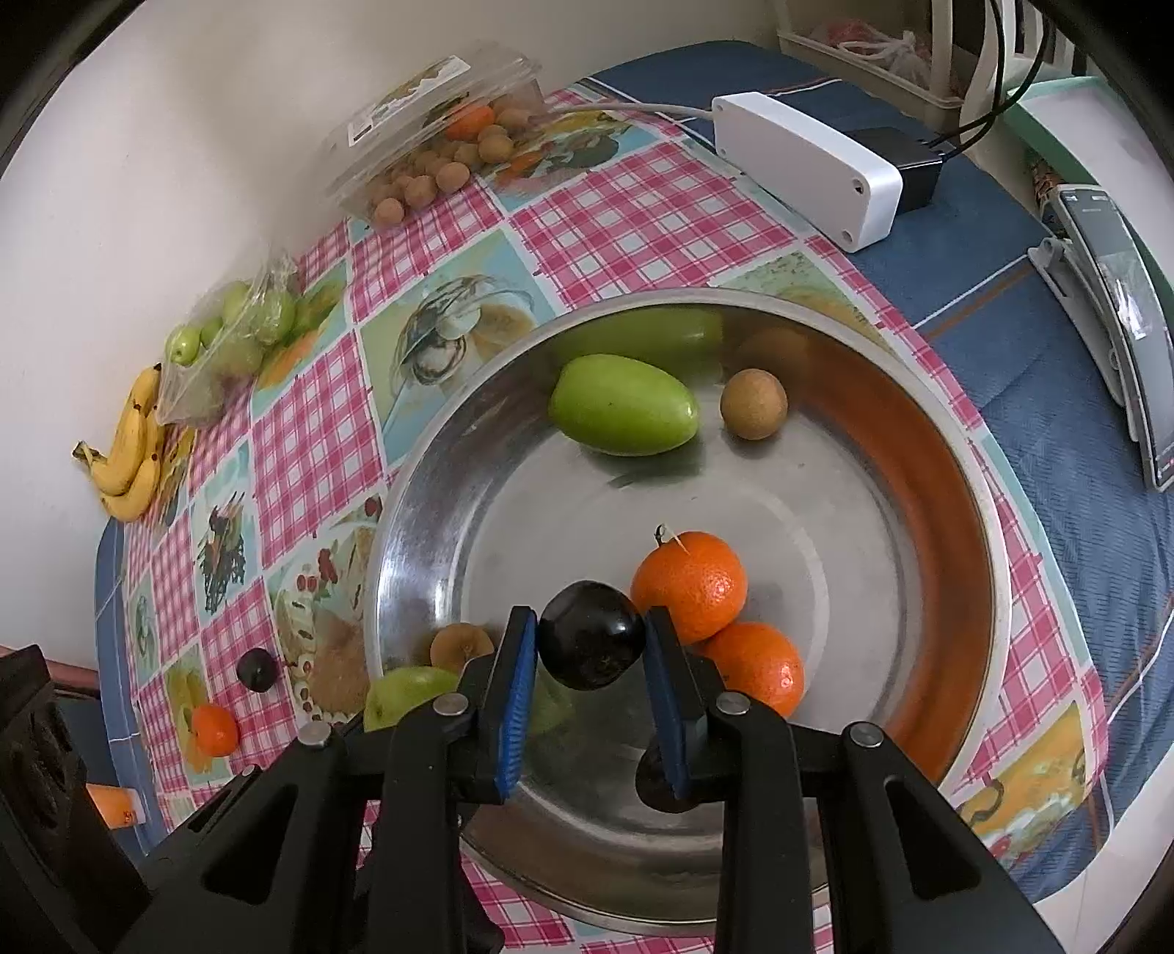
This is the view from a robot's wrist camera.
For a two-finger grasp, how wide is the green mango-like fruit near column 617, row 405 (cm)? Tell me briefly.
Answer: It measures about 3.4 centimetres.
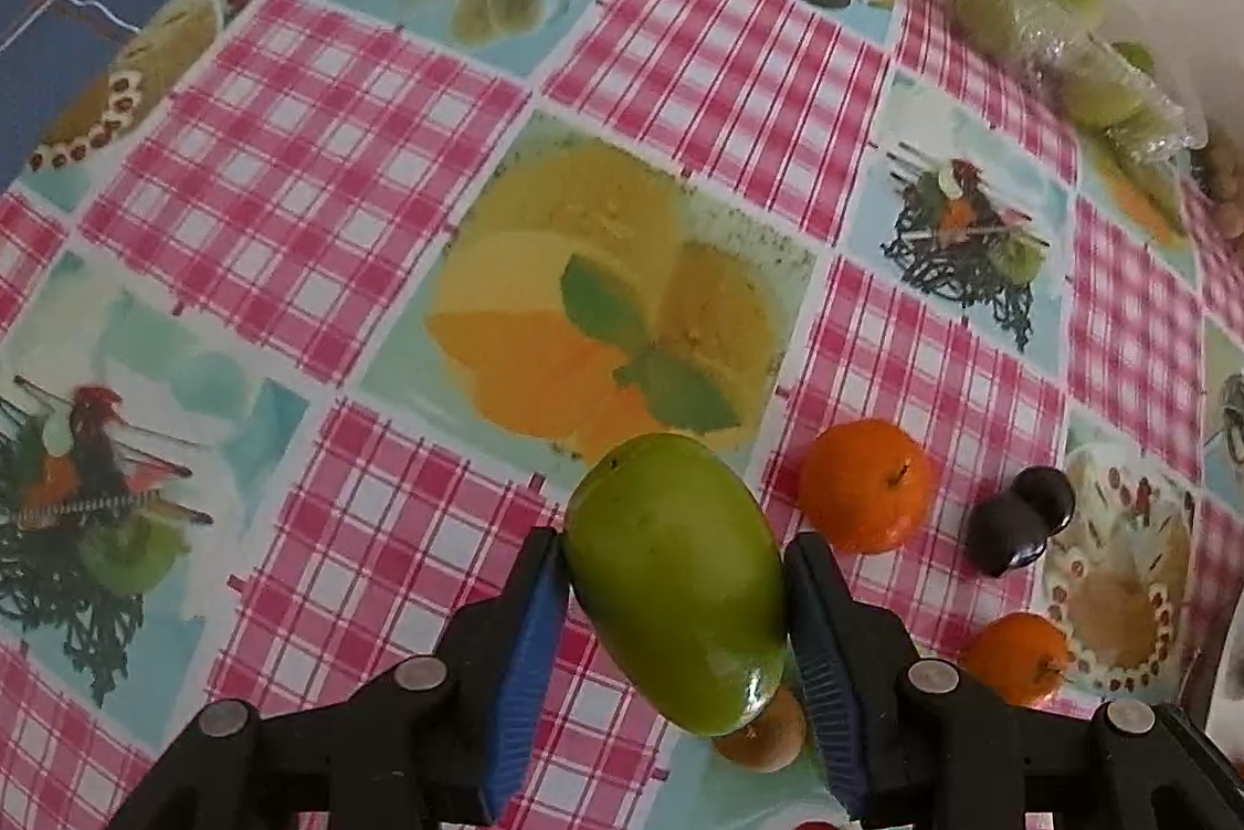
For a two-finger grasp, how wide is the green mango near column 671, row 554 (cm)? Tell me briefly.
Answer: It measures about 3.2 centimetres.
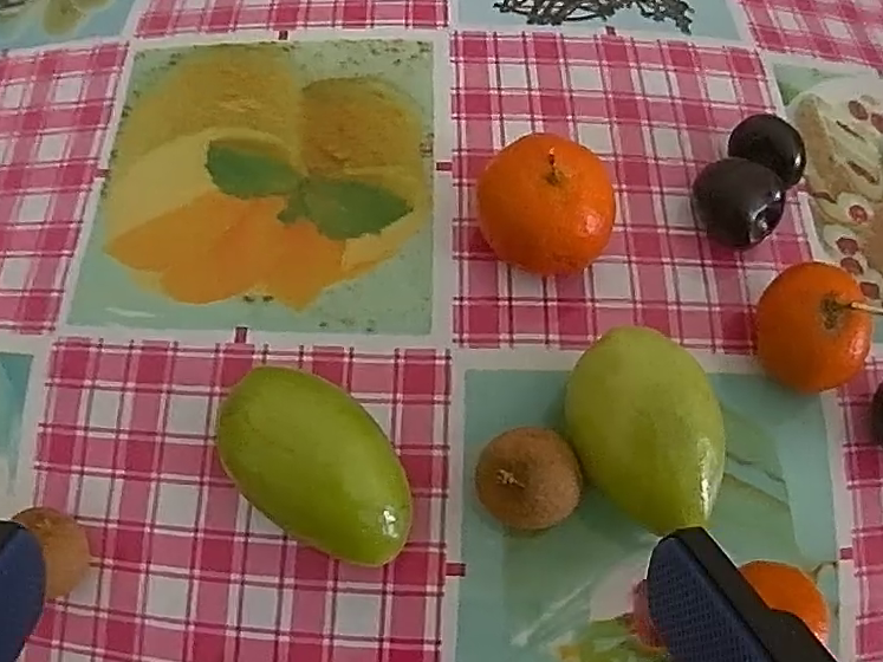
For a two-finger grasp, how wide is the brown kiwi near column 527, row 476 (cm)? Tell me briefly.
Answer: It measures about 2.6 centimetres.
